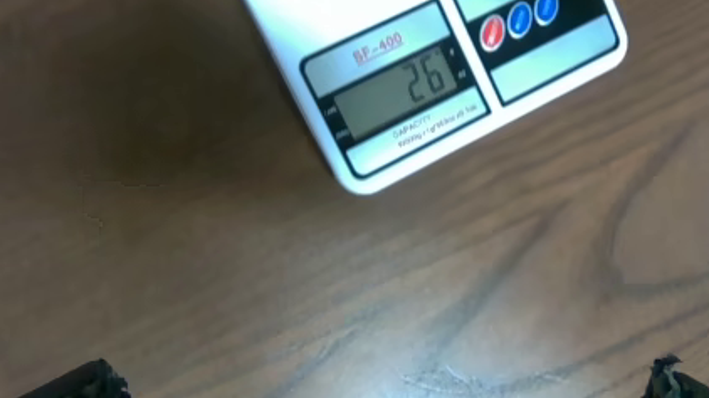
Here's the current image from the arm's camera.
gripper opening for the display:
2.0 centimeters
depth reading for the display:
23.2 centimeters
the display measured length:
5.1 centimeters
